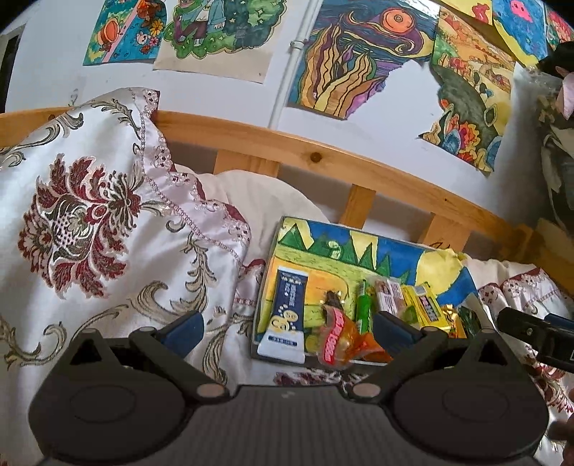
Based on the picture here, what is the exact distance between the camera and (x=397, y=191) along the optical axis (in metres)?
0.475

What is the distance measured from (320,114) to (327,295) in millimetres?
358

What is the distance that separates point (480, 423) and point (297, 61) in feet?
1.872

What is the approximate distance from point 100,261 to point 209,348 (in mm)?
148

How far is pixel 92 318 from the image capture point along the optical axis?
183 mm

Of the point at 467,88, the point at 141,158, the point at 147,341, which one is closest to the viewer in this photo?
the point at 147,341

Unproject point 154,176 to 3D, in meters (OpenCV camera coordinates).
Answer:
(-0.197, -0.106, 0.344)

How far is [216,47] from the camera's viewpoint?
41.6 centimetres

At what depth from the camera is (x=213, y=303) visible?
269 mm

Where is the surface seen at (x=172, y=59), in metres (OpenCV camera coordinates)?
(-0.250, -0.408, 0.422)

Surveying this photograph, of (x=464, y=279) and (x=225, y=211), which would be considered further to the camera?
(x=464, y=279)

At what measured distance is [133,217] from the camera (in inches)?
11.61

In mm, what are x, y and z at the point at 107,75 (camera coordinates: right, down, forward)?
(-436, -418, 422)

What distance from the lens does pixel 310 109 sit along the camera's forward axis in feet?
1.573

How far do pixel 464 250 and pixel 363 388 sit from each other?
2.066 feet

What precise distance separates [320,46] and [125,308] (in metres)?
0.550

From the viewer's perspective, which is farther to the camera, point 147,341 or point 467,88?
point 467,88

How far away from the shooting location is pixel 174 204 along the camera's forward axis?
1.101 ft

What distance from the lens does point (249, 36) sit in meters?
0.407

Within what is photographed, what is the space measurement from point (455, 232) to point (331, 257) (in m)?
0.315

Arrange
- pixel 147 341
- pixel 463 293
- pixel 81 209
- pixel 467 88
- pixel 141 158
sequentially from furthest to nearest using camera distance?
pixel 467 88
pixel 463 293
pixel 141 158
pixel 81 209
pixel 147 341

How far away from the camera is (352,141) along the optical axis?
505mm

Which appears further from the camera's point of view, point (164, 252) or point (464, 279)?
point (464, 279)
